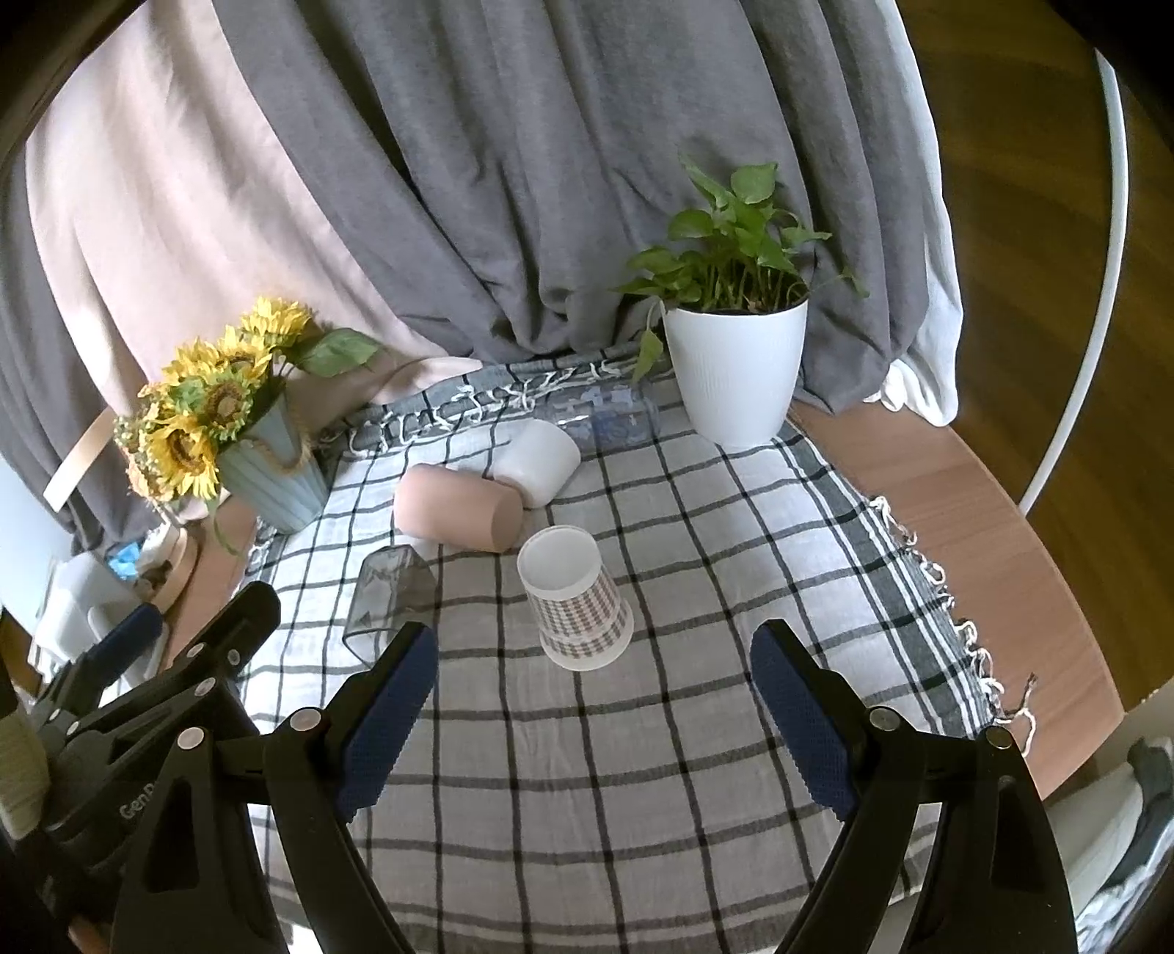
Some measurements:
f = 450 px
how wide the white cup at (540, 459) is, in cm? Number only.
6.3
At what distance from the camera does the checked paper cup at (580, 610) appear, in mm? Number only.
266
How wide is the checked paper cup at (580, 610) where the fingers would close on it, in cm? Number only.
5.2
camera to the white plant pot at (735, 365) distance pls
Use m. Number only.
0.356
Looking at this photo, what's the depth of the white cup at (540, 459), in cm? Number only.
39.9
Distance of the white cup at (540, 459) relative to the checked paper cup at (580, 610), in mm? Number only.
174
